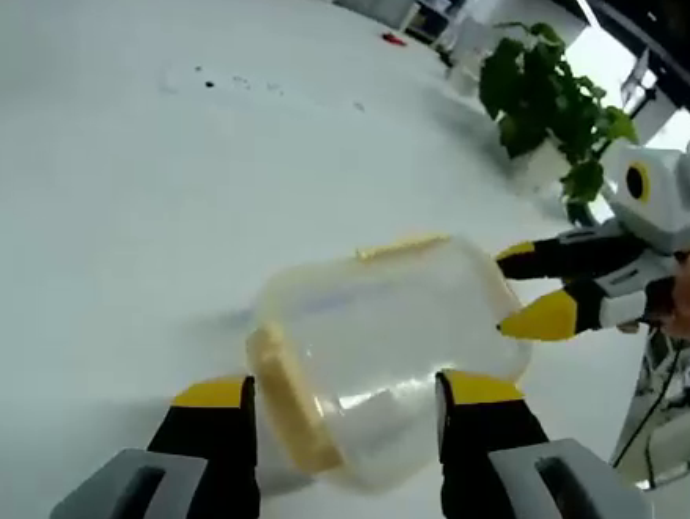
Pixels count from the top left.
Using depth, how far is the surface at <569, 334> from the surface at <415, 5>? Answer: 256.6cm
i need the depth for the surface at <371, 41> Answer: 65.8cm
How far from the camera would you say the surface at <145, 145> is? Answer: 21.6cm
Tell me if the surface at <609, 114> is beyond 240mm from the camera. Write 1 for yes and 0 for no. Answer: 1
